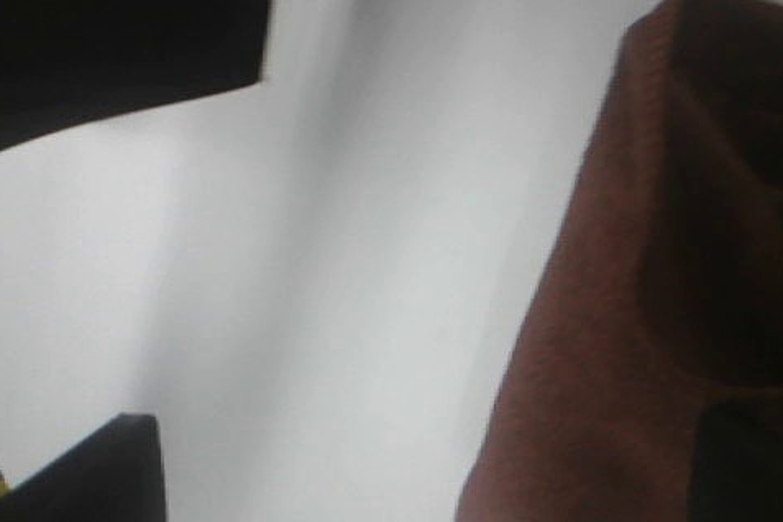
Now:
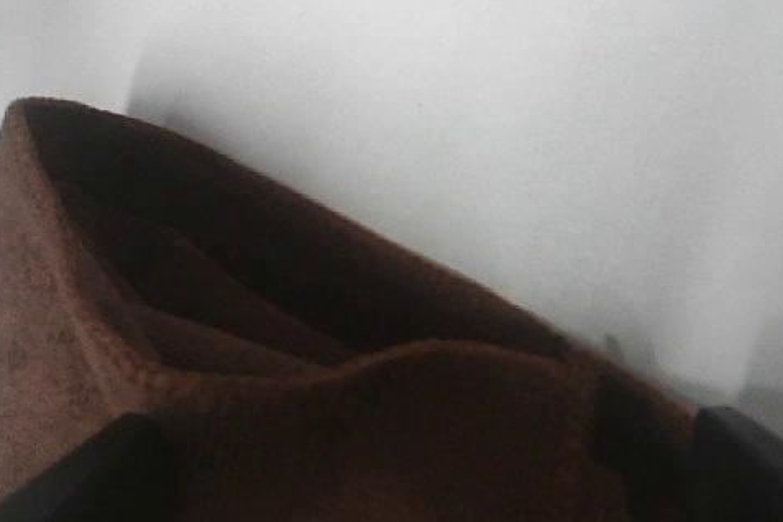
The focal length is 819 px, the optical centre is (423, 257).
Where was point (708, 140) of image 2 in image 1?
out of view
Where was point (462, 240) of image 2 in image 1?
out of view
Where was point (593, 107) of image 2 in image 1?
out of view
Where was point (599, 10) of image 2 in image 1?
out of view
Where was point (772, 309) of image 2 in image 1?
out of view
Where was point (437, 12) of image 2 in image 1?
out of view
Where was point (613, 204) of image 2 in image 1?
out of view
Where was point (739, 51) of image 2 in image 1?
out of view
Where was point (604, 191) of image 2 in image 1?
out of view
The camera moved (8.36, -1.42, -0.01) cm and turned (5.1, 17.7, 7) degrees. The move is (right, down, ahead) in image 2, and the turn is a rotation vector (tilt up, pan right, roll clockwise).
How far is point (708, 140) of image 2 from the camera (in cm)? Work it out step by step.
Match in image 1: out of view, so can't triangulate
Depth by eye ≈ 12.7 cm
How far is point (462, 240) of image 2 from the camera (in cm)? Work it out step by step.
Match in image 1: out of view, so can't triangulate
Depth by eye ≈ 14.7 cm
